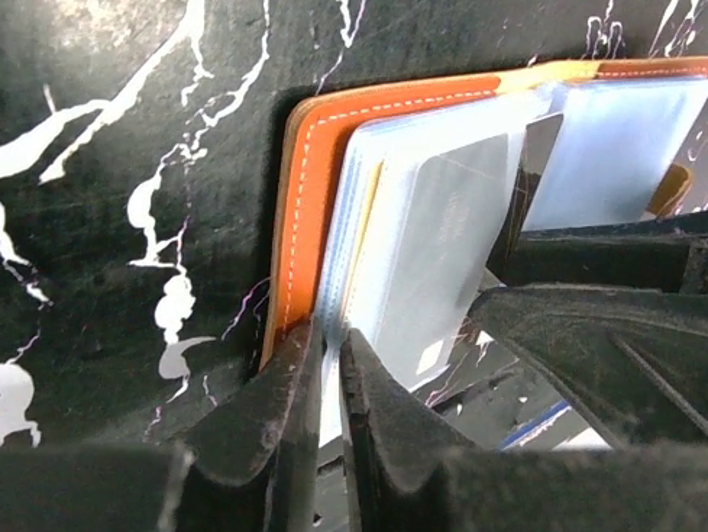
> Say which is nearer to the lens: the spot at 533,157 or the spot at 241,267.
spot at 241,267
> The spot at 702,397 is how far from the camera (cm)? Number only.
16.1
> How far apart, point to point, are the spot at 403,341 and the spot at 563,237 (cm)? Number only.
5.5
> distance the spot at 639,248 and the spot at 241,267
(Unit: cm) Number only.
11.1
